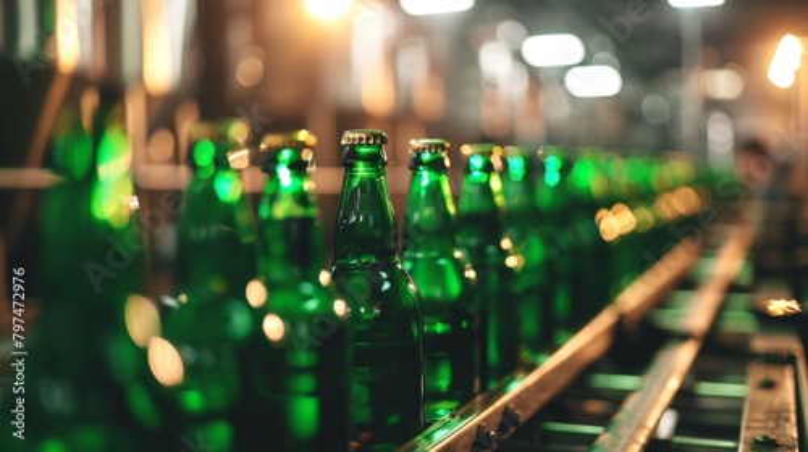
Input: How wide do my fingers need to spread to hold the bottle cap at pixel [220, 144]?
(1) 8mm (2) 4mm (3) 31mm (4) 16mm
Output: 3
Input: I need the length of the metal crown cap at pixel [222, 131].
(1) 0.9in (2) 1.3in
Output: 2
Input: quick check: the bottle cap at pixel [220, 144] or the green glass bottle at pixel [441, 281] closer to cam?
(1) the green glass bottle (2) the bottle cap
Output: 2
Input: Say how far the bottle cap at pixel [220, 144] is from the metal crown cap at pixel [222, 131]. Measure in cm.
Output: 1.2cm.
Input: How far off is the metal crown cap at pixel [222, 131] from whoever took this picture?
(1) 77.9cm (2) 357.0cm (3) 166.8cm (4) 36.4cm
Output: 1
